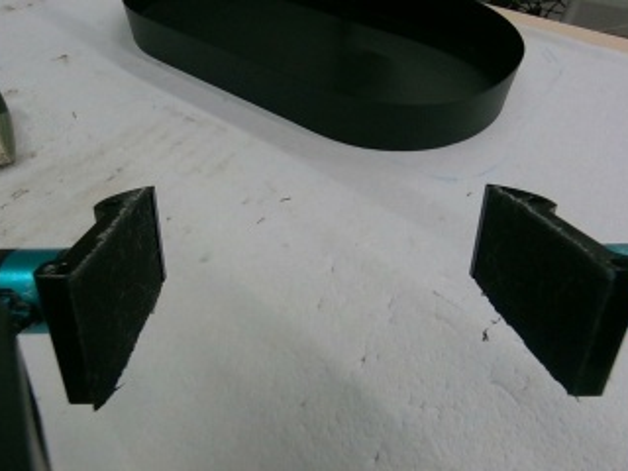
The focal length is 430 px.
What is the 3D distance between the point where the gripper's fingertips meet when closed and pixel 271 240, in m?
0.083

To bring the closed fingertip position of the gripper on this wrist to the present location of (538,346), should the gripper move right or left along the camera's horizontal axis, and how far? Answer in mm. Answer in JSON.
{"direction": "right", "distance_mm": 46}

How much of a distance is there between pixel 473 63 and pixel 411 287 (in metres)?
0.193

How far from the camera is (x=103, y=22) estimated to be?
1.107 ft

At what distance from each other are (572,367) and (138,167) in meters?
0.209

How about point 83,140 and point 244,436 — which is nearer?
point 244,436

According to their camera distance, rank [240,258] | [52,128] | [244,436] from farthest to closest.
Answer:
1. [52,128]
2. [240,258]
3. [244,436]

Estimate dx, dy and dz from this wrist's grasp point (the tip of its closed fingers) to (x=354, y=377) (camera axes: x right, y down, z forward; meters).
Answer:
(0.013, 0.044, 0.041)

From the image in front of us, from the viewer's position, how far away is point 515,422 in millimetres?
146

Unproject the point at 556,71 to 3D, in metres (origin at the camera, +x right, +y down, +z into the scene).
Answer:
(0.162, -0.110, 0.297)

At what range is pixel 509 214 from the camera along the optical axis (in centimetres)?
10.1

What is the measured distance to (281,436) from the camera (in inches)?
5.49

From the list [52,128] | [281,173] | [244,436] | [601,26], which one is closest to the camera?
[244,436]

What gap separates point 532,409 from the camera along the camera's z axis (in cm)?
14.9

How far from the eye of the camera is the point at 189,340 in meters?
0.160

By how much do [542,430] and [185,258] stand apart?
0.148 m

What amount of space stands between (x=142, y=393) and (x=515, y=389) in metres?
0.131

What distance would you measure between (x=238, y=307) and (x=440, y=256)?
90 mm

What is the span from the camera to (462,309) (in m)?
0.173

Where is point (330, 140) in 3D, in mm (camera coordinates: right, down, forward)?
(9, -54, 242)

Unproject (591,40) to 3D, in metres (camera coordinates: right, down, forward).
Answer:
(0.204, -0.144, 0.328)

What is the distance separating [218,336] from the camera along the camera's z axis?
0.529 ft

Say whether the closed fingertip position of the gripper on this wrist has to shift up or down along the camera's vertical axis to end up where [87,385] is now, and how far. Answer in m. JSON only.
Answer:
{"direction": "down", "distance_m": 0.020}

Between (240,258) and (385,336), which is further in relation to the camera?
(240,258)

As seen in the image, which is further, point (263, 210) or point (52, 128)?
point (52, 128)

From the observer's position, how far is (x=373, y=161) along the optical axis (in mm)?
230

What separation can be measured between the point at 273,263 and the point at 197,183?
0.216 ft
